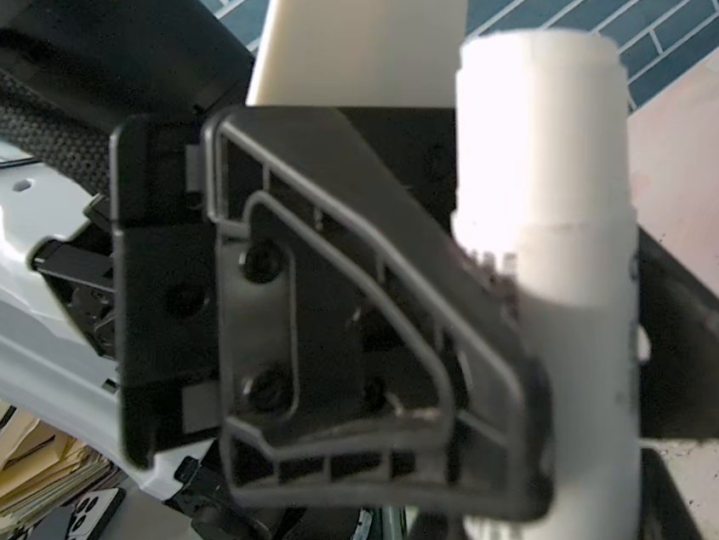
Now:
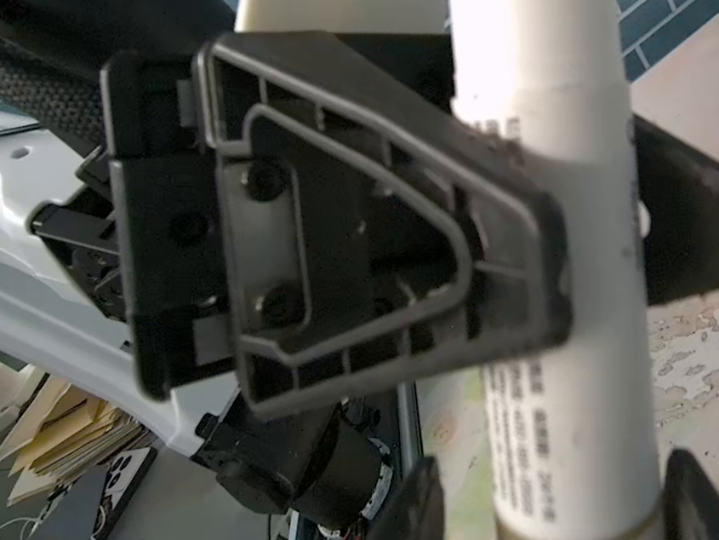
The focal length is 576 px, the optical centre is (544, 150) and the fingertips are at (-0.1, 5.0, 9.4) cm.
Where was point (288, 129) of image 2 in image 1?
[287, 223]
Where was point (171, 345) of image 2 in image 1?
[158, 412]
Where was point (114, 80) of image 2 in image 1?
[124, 146]
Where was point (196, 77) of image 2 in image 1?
[204, 149]
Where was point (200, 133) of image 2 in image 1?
[204, 203]
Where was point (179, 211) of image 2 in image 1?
[176, 281]
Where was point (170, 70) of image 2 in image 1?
[180, 131]
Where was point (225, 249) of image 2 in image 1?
[219, 325]
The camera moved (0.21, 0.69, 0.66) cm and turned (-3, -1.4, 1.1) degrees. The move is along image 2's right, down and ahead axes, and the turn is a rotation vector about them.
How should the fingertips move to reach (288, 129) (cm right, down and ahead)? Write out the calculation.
Match in image 1: (287, 223)
Lens distortion: small, but non-square pixels can throw off triangulation
Estimated depth ~ 9.0 cm
Right of the camera = (x - centre x) * depth / focal length = (288 - 544) * 9.0 / 576 = -4.0 cm
Down from the camera = (y - centre y) * depth / focal length = (129 - 150) * 9.0 / 576 = -0.3 cm
Offset = (right, down, depth) - fingertips = (-4.0, -0.3, 9.0) - (-0.1, 5.0, 9.4) = (-3.9, -5.3, -0.4) cm
Between the fingers? no
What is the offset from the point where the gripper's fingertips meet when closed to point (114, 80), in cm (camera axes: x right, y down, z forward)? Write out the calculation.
Match in image 1: (124, 146)
Lens distortion: small, but non-square pixels can throw off triangulation
Estimated depth ~ 9.8 cm
Right of the camera = (x - centre x) * depth / focal length = (114 - 544) * 9.8 / 576 = -7.3 cm
Down from the camera = (y - centre y) * depth / focal length = (80 - 150) * 9.8 / 576 = -1.2 cm
Offset = (right, down, depth) - fingertips = (-7.3, -1.2, 9.8) - (-0.1, 5.0, 9.4) = (-7.2, -6.2, 0.4) cm
Between the fingers? no
